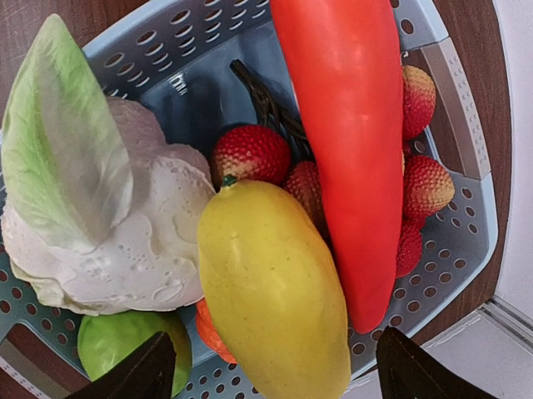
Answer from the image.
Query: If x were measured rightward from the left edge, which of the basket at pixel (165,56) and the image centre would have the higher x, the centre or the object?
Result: The centre
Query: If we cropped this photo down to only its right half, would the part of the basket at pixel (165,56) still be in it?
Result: No
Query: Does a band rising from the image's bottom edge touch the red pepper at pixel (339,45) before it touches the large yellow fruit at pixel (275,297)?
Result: No
